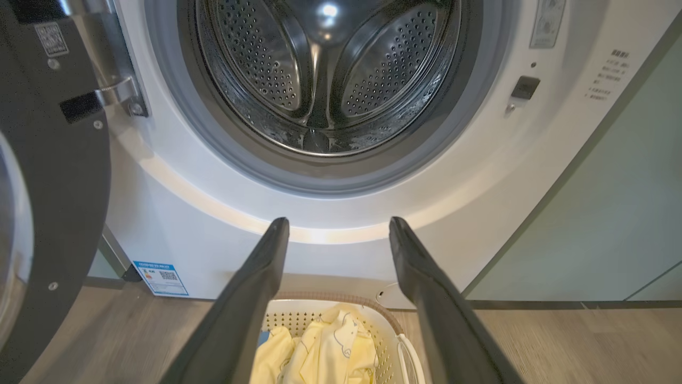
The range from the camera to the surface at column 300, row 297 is 40.9 centimetres.
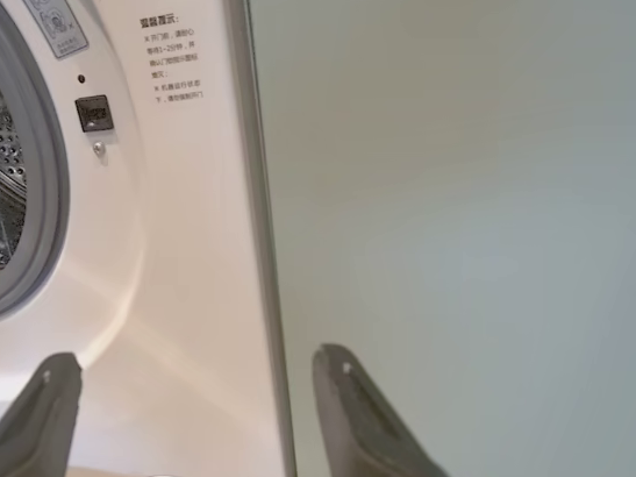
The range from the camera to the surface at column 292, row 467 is 49.0 centimetres.
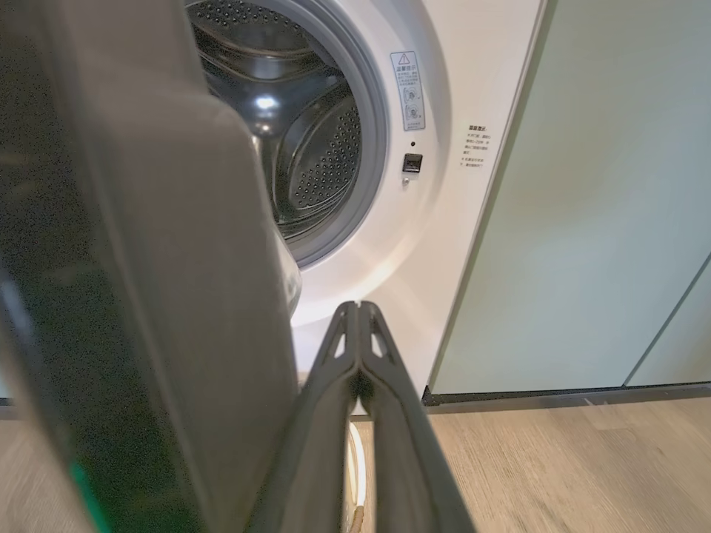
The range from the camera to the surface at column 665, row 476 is 64.9 centimetres.
